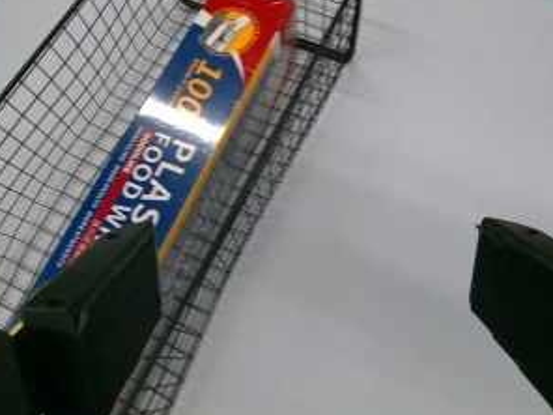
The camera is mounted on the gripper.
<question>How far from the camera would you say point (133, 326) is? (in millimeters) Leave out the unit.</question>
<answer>80</answer>
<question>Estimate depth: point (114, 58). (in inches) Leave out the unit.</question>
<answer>12.4</answer>
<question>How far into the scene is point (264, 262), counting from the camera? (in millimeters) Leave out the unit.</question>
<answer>250</answer>
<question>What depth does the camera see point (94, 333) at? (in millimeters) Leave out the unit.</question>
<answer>65</answer>
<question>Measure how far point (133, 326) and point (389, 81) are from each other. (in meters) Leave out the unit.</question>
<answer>0.258</answer>
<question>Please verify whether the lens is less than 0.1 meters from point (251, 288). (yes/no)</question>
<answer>no</answer>
